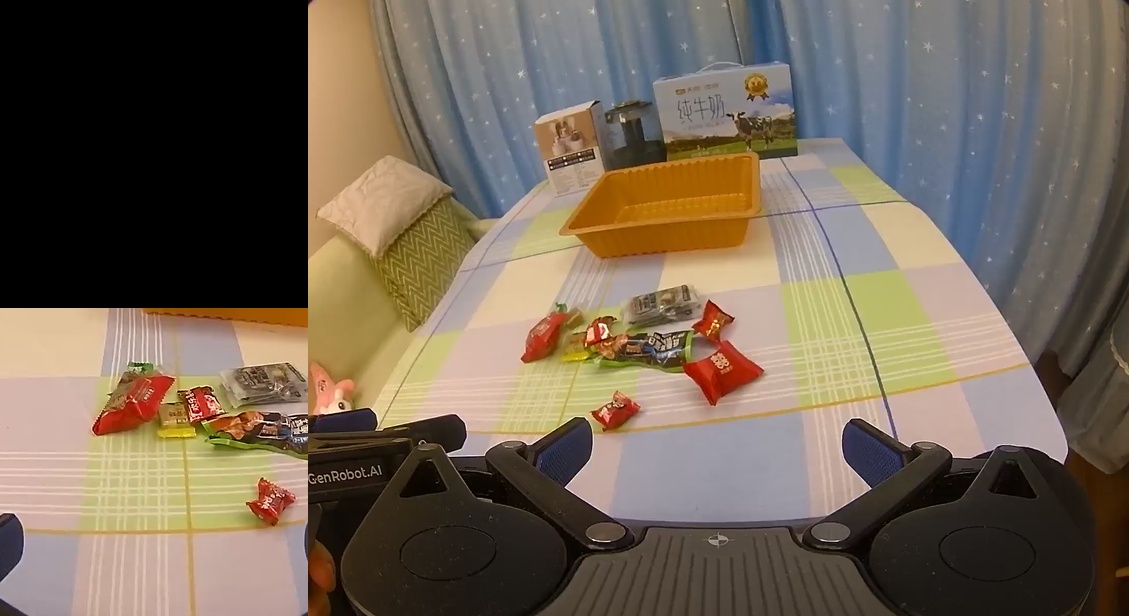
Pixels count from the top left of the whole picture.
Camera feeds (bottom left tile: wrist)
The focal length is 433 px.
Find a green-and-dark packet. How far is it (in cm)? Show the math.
Pixel: (271, 435)
Edge pixels: (267, 449), (269, 411)
Size in the image = √((269 - 267)² + (449 - 411)²) = 38 px
Physical size ≈ 3.2 cm
Depth = focal length · physical size / size in the image = 433 · 3.2 / 38 = 36.5 cm
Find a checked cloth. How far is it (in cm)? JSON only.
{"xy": [3, 452], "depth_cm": 34.3}
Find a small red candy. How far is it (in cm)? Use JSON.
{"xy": [270, 502], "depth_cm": 29.9}
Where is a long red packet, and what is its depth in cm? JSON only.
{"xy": [133, 403], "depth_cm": 34.0}
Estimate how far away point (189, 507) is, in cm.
31.5
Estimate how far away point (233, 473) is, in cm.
34.0
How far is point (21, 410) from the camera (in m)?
0.381
